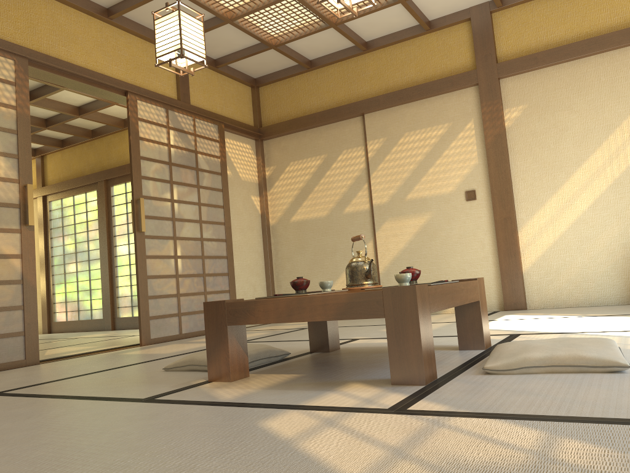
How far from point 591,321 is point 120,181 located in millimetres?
6596

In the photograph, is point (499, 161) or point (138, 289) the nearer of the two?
point (138, 289)

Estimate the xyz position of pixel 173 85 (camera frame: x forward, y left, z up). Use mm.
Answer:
(5569, 1447, 1542)

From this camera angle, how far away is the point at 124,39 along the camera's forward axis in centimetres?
508

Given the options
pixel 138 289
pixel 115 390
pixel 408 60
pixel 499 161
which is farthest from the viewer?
pixel 408 60

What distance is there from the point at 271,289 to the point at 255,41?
9.13 ft

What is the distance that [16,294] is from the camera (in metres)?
3.81

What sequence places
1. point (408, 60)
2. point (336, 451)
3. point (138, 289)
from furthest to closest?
1. point (408, 60)
2. point (138, 289)
3. point (336, 451)

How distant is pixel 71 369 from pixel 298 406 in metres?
2.15

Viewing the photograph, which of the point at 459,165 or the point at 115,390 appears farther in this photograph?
the point at 459,165

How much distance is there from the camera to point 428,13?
5467 mm

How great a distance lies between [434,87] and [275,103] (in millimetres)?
2009

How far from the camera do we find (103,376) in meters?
2.88

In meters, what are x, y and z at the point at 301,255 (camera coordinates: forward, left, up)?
(6.42, 0.16, -0.22)

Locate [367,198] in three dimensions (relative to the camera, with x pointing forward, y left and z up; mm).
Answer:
(6012, -580, 424)

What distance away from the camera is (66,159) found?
8.68 metres

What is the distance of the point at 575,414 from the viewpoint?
1372 millimetres

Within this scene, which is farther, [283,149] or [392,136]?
[283,149]

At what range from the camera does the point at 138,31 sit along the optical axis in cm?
514

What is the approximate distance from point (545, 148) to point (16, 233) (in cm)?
449

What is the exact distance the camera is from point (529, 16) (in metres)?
5.19

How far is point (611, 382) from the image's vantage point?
5.57 ft

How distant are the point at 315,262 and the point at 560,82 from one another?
10.2 ft
